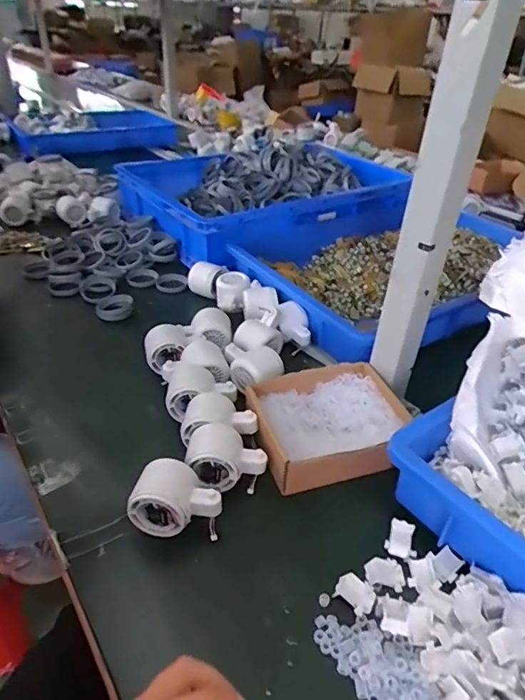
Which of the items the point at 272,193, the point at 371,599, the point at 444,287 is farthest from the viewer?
the point at 272,193

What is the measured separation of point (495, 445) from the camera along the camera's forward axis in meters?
0.506

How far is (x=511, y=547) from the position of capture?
39.4 cm

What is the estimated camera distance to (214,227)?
2.727 feet

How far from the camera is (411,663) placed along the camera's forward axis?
14.71 inches

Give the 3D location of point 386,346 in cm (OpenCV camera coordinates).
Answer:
(15.1, -0.4, 58.1)

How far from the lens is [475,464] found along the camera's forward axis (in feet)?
1.526

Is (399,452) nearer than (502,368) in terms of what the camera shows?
Yes

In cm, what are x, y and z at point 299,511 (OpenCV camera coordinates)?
(3.8, 16.8, 49.6)

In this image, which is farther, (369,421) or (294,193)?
(294,193)

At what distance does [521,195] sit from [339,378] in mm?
957

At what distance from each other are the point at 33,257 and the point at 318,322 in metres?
0.577

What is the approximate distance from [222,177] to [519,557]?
99.9 centimetres

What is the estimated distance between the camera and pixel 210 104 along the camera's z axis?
83.44 inches

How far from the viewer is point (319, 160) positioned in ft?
3.688

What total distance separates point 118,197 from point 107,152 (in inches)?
20.95

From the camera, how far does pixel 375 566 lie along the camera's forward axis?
1.447 feet

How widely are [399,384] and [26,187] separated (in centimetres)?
99.2

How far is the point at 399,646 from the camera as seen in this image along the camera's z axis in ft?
1.264

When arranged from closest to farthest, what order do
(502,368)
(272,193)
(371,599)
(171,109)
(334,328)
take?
(371,599), (502,368), (334,328), (272,193), (171,109)

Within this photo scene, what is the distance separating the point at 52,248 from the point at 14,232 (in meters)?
0.138

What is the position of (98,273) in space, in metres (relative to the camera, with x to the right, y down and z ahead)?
(-0.299, -0.140, 0.872)

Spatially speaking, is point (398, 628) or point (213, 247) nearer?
point (398, 628)
